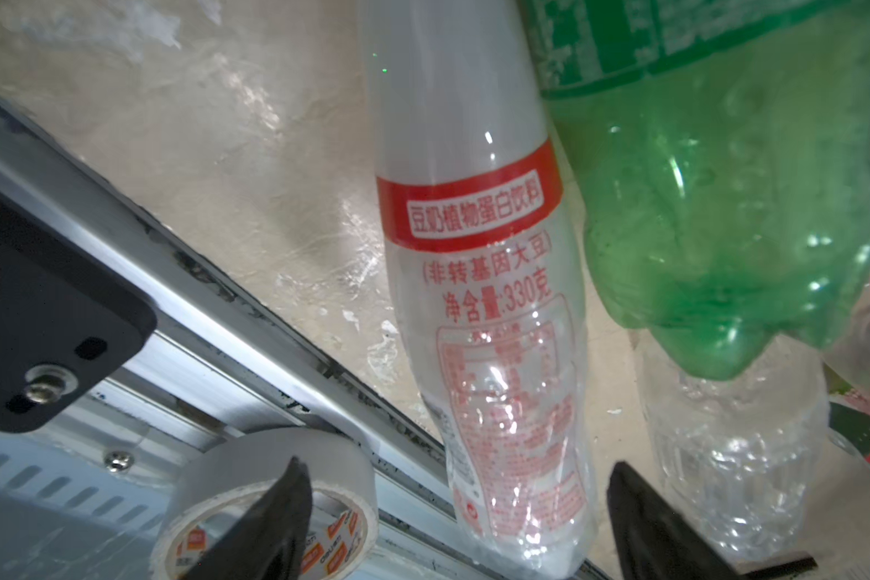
Input: Should the gripper move down or up in the image to line up with the green bottle at pixel (x=713, y=58)?
Output: up
Input: If the gripper has to avoid the white-labelled bottle at pixel (x=481, y=254), which way should it move vertically in the image, up or down?
Output: down
Input: Is the green bottle at pixel (x=713, y=58) to the right of the white-labelled bottle at pixel (x=481, y=254) or to the left of it, in the image?
Output: right
